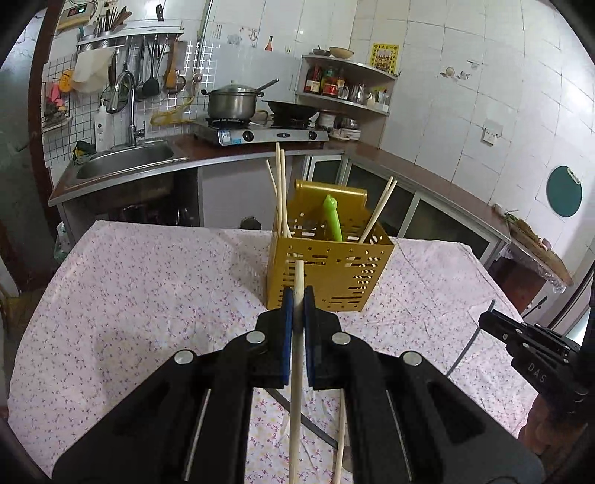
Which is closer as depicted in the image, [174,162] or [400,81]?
[174,162]

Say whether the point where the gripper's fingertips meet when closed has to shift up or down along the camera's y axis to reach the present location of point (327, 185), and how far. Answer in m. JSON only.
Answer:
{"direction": "up", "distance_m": 0.106}

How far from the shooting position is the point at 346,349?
6.8cm

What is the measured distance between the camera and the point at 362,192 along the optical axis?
31.9cm

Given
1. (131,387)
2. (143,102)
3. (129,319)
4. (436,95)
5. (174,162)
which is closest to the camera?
(131,387)

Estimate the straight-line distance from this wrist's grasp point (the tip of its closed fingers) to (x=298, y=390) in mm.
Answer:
54

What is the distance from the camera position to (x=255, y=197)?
1.171m

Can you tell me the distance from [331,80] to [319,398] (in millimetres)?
1842

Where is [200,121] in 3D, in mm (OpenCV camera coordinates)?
(-530, -639, 1075)

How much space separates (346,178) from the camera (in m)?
1.434

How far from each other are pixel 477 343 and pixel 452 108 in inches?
64.22

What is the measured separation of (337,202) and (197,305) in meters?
0.246

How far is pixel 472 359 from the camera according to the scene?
269 mm

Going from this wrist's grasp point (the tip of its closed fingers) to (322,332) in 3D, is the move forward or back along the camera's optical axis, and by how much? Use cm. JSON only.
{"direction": "back", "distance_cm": 5.1}

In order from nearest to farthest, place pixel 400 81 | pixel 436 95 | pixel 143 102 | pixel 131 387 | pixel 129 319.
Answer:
pixel 131 387, pixel 129 319, pixel 143 102, pixel 436 95, pixel 400 81

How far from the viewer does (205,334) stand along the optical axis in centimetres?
26.1

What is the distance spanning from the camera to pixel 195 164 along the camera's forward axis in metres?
0.776

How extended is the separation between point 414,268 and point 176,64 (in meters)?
1.387

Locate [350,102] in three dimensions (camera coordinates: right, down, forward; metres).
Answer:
(0.383, -0.963, 1.412)

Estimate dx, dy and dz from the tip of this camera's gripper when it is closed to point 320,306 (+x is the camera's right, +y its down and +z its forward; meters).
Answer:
(0.034, 0.066, 0.198)

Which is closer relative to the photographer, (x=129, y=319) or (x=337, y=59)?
(x=129, y=319)

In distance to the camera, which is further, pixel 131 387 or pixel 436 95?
pixel 436 95

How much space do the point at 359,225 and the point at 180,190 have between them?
0.928 m

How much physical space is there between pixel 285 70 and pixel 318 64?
275mm

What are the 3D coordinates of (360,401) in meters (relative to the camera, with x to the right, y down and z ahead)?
(0.016, 0.042, 0.046)

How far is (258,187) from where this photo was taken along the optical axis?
1149 millimetres

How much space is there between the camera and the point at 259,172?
1.097 meters
